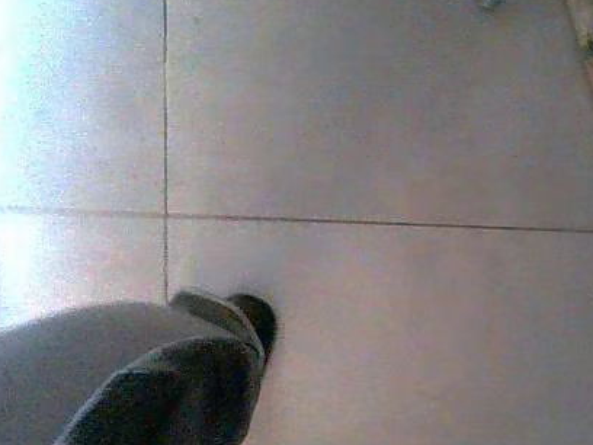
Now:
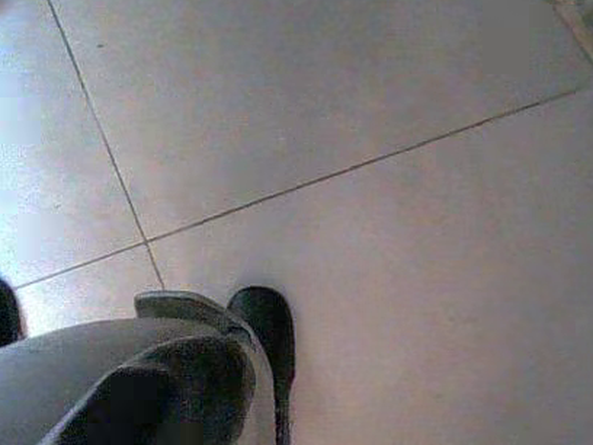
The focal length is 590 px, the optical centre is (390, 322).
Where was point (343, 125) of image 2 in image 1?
[391, 182]
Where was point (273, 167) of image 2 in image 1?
[313, 194]
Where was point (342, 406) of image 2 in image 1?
[289, 435]
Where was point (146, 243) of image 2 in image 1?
[166, 217]
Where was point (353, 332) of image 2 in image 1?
[327, 371]
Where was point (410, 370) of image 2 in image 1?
[365, 424]
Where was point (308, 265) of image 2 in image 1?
[310, 294]
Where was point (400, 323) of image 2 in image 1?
[372, 378]
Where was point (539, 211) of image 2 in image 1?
[532, 325]
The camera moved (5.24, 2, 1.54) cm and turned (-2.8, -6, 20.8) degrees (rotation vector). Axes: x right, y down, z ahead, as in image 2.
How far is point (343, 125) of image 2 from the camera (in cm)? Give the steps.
Match in image 1: (391, 182)
Lens distortion: small
Without the rotation = (391, 182) rotated by (2.8, 6, -20.8) degrees = (396, 149)
Shift in x = 396 - 343 = 53 px
Pixels from centre = 396 - 390 = 6 px
Depth = (focal length * move right - pixels from centre * move ahead) / shift = (590 * 5.24 - 6 * 1.54) / 53 = (3091.6 - 9.24) / 53 = 3082.36 / 53 = 58.2 cm
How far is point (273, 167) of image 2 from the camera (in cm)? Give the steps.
Match in image 1: (313, 194)
Lens distortion: small
Without the rotation = (313, 194) rotated by (2.8, 6, -20.8) degrees = (328, 191)
Shift in x = 328 - 273 = 55 px
Pixels from centre = 328 - 390 = -62 px
Depth = (focal length * move right - pixels from centre * move ahead) / shift = (590 * 5.24 - (-62) * 1.54) / 55 = (3091.6 - (-95.48)) / 55 = 3187.08 / 55 = 57.9 cm
